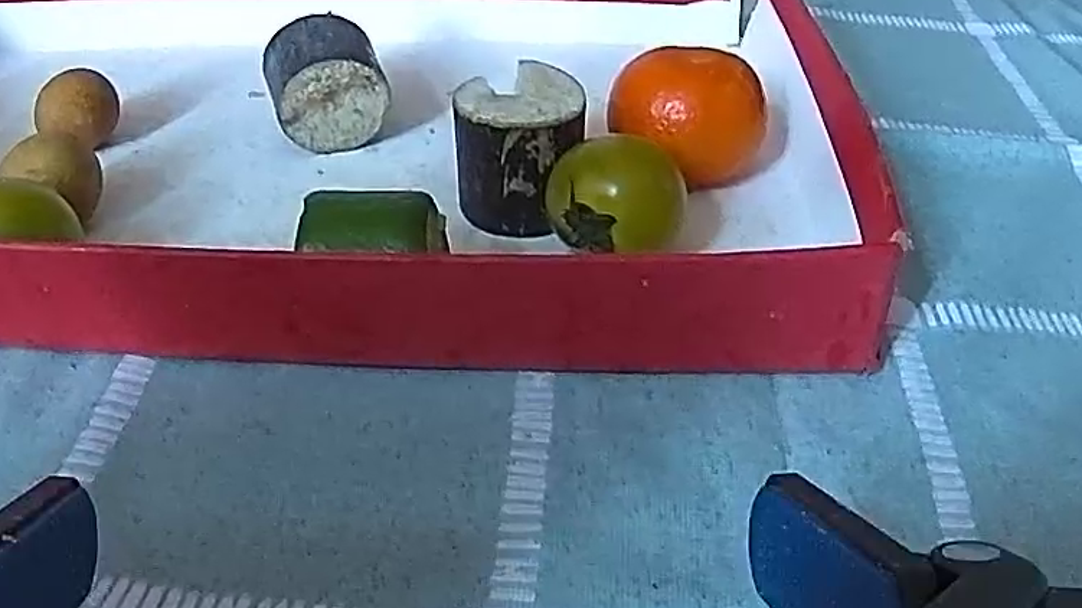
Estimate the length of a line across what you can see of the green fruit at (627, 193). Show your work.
Actual span ≈ 3.4 cm
Edge pixels: (545, 193), (686, 193)
Span in the image = 686 − 545 = 141 px
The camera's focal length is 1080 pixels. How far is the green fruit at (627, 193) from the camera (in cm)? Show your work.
Distance from the camera = focal length × actual span ÷ span in the image = 1080 × 3.4 ÷ 141 = 26.0 cm
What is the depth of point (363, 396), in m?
0.23
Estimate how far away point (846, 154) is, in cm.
26.6
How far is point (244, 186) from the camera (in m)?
0.31
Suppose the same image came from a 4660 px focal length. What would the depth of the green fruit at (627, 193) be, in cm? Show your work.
Distance from the camera = focal length × actual span ÷ span in the image = 4660 × 3.4 ÷ 141 = 112.4 cm
